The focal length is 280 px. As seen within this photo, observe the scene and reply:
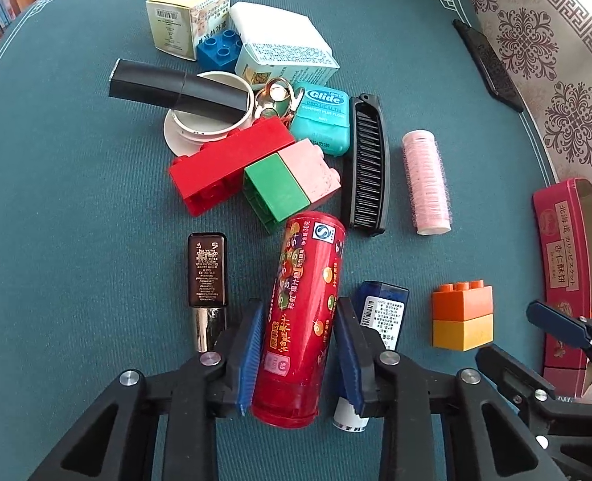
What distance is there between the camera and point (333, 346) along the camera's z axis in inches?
5.74

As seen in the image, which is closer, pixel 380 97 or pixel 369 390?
pixel 369 390

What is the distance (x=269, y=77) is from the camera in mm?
144

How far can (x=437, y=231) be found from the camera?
0.524ft

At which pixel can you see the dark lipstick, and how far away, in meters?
[207,277], 0.122 meters

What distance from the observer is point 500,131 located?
0.224 m

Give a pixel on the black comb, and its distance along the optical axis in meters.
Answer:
(366, 162), 0.160 meters

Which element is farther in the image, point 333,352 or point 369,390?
point 333,352

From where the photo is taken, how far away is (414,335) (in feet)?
0.520

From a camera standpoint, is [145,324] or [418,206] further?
[418,206]

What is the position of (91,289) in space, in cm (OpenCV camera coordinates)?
(-11.7, 2.9, 12.3)

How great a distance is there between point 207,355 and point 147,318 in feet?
0.239

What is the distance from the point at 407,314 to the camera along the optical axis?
160 mm

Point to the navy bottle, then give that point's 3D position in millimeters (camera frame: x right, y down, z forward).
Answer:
[384, 318], at (46, 41, 134)

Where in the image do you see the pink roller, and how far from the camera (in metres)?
(426,182), 0.156 metres

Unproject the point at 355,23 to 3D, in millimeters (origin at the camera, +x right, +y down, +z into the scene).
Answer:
(60, -219, 207)

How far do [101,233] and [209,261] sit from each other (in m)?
0.074

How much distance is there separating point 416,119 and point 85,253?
256 millimetres

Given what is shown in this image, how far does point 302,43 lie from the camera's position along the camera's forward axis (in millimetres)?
159

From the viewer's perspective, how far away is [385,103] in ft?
0.621

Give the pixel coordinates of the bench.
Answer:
(56, 72)

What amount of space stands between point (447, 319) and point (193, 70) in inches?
9.57

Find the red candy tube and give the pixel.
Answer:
(301,318)
